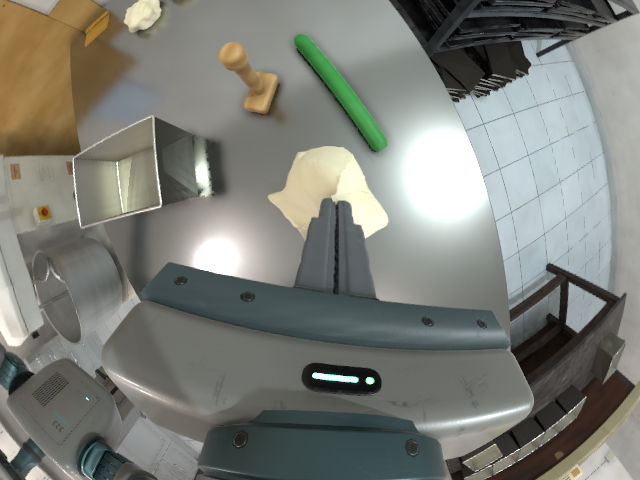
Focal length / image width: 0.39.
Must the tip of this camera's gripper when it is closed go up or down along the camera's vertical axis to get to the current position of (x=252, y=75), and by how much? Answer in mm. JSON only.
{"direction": "up", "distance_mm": 242}

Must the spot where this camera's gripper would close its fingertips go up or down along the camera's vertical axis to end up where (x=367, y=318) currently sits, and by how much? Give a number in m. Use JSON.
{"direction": "down", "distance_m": 0.047}

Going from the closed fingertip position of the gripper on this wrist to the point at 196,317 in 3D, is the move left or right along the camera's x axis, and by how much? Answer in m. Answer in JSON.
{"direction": "left", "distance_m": 0.047}

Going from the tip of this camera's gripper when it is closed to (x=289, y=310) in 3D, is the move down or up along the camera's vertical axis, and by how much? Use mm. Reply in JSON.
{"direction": "down", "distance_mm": 44}

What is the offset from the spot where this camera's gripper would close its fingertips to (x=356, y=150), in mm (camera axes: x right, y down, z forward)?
(59, -152, 252)

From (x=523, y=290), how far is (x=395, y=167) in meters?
1.775

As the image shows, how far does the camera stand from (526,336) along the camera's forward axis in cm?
150.9

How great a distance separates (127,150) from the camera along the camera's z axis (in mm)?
423

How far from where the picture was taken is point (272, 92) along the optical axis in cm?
41.7

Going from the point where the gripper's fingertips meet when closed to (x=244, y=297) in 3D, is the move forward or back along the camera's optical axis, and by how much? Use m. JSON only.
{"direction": "back", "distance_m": 0.135}

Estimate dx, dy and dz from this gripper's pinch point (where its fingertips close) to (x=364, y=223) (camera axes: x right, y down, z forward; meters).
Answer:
(0.033, 0.006, 0.043)

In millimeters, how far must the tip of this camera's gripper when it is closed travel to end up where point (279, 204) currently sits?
112

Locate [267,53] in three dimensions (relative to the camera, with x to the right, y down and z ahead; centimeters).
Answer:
(-11.2, -39.7, 41.4)

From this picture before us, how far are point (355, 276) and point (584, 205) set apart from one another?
2.546 m

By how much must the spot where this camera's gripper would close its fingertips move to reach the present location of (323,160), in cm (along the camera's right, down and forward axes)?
(-0.9, -4.7, 0.3)

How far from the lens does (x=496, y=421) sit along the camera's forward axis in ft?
0.136

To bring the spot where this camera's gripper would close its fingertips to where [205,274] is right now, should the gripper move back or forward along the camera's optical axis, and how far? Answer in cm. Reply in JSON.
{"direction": "back", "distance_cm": 12.9}

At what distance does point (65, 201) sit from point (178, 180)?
112.5 cm

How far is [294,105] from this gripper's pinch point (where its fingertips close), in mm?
345

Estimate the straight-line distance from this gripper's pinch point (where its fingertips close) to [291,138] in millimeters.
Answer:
314
